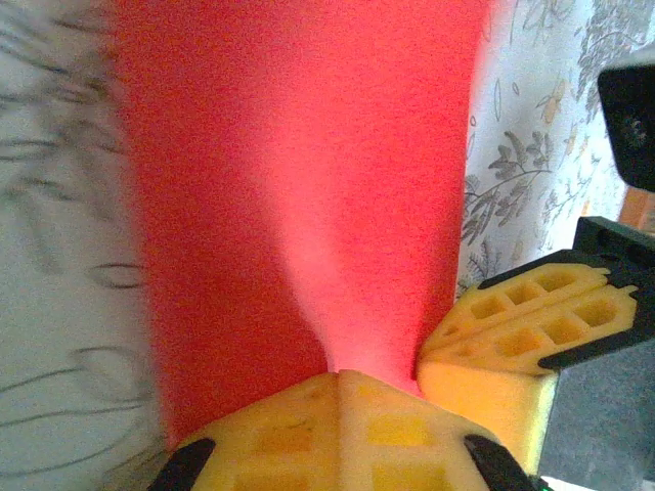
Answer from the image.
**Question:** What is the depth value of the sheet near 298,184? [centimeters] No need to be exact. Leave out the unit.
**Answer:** 7

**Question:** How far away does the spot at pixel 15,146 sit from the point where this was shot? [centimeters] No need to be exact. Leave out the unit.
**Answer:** 4

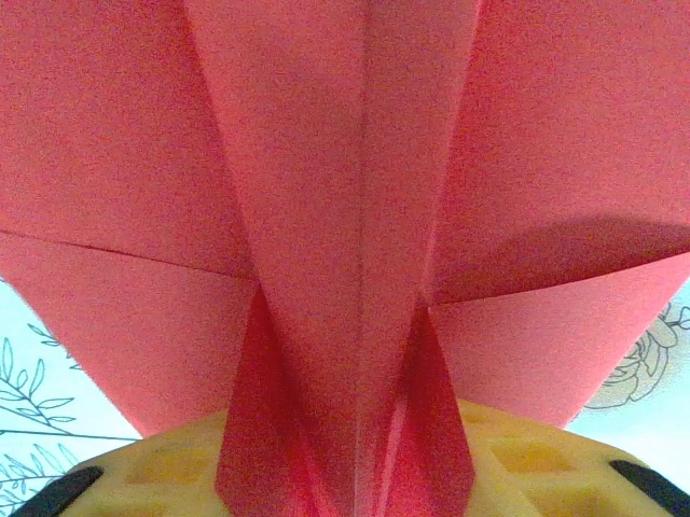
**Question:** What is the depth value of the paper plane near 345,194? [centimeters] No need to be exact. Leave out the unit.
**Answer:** 6

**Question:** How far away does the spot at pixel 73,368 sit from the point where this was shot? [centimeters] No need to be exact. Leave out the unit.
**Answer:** 9

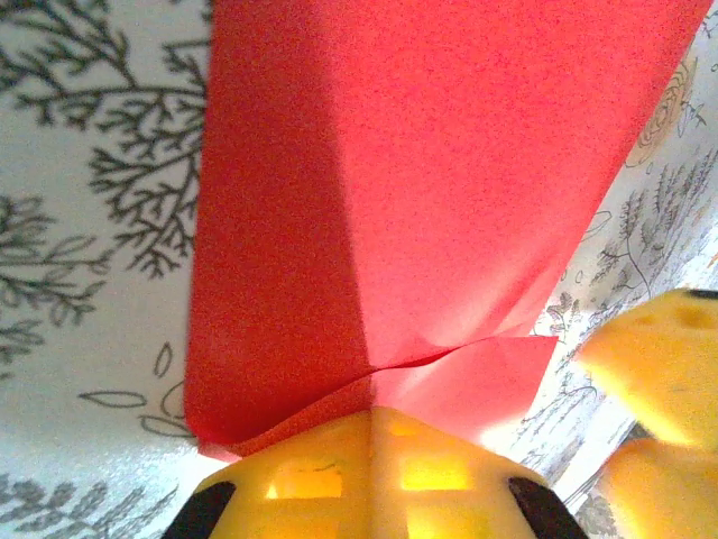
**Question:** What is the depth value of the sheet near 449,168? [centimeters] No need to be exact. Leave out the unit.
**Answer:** 7

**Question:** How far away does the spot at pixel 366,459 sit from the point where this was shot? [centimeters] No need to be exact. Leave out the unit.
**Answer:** 7

